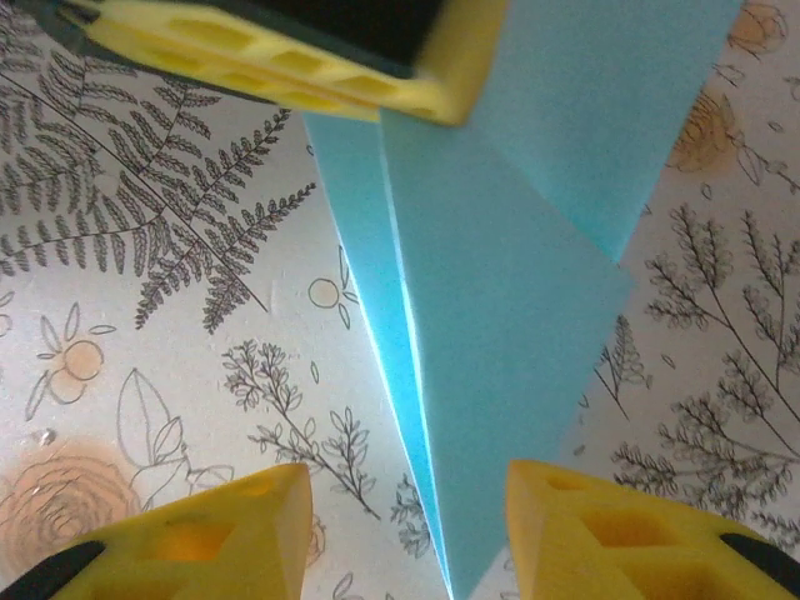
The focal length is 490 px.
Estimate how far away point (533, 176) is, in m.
0.134
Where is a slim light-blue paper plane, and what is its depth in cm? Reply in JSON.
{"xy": [500, 350], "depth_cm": 12.4}
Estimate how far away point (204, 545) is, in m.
0.072
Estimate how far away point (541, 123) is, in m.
0.135
